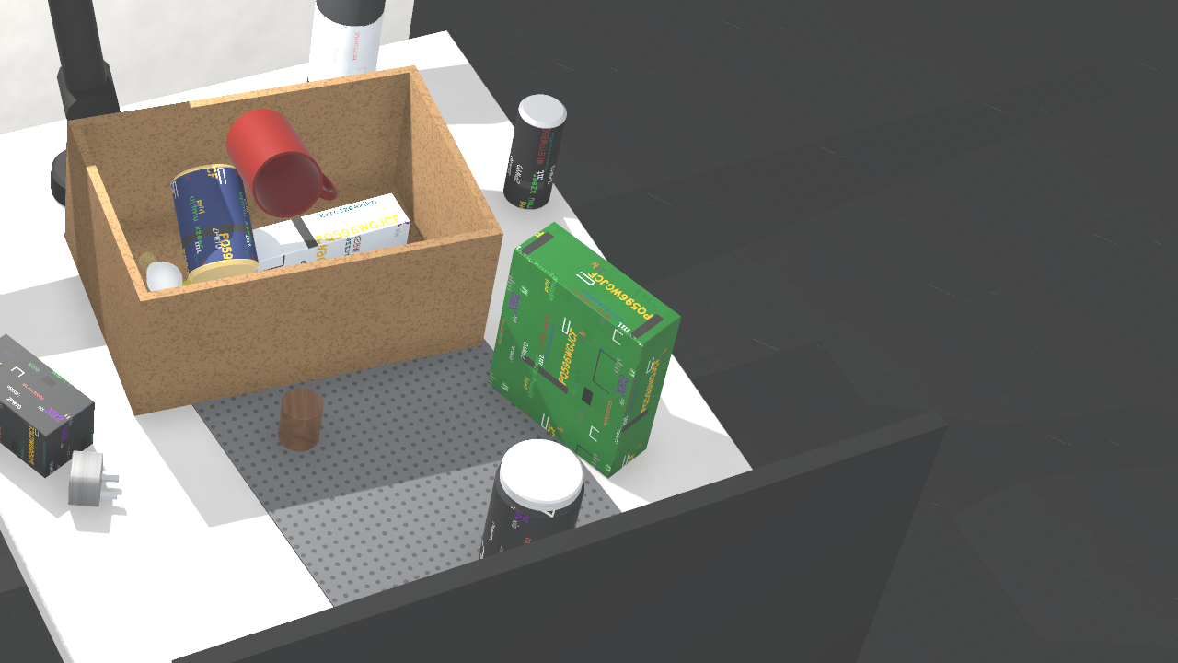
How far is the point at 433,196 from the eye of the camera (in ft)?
9.575

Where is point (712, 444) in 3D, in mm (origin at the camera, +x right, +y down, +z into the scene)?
(130, 118, 2855)

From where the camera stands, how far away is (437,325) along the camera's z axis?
2841 mm

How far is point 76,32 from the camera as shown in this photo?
2.765 metres

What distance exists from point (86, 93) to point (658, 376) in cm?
66.4

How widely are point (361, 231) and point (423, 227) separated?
0.262 feet

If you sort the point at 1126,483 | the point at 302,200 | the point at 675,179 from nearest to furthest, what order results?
the point at 302,200 < the point at 1126,483 < the point at 675,179

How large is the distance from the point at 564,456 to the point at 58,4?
0.689 metres

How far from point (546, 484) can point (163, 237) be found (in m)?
0.592

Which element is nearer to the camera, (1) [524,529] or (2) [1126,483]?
(1) [524,529]

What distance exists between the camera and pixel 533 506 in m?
2.574

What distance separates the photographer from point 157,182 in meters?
2.888

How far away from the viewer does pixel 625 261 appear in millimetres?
4149

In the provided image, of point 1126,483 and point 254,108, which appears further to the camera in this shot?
point 1126,483

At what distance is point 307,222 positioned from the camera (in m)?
2.918

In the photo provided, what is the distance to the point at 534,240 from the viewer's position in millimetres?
2724

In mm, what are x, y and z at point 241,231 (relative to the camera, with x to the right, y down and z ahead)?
(-357, -103, 2801)
